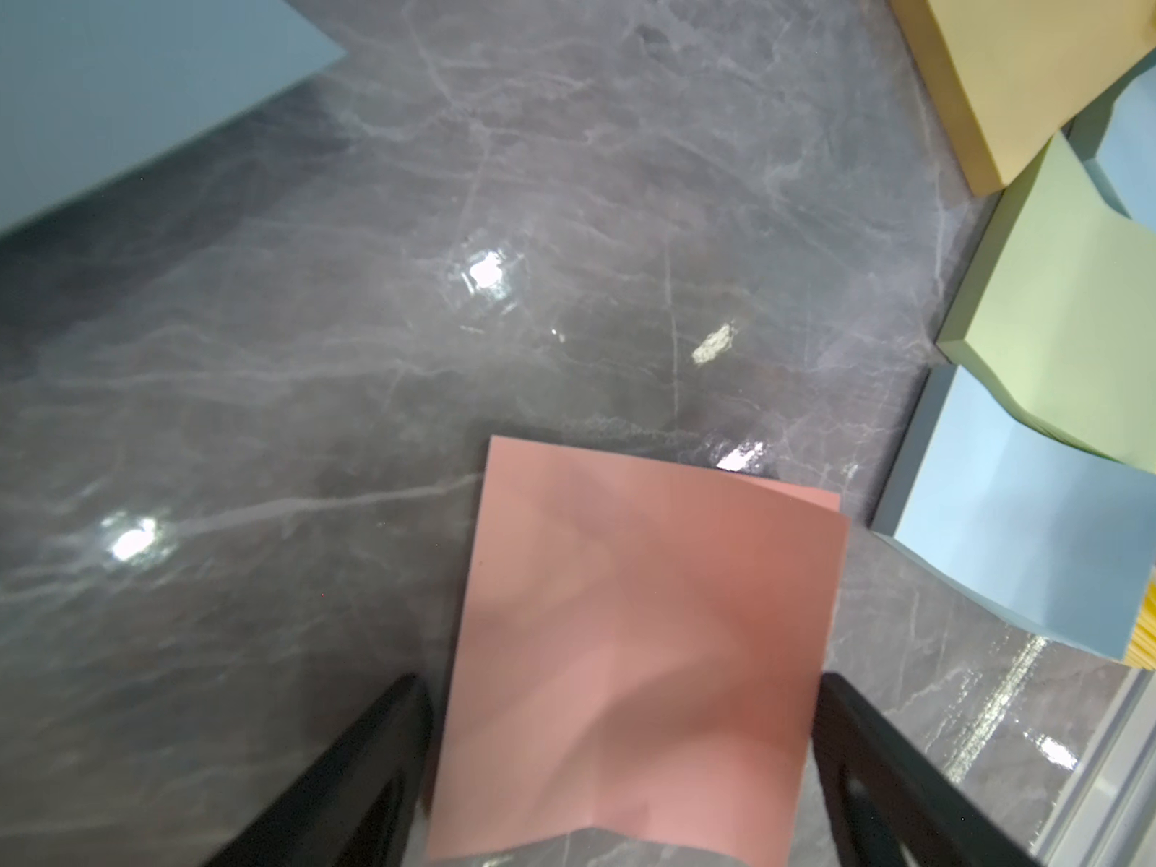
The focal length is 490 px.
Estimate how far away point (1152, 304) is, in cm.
15.8
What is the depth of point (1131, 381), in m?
0.15
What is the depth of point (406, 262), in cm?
9.3
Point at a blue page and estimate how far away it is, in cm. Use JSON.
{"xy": [1030, 522], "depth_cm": 14.9}
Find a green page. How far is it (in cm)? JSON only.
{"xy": [1073, 320], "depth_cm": 15.6}
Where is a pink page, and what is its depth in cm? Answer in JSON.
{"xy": [645, 630], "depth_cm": 10.4}
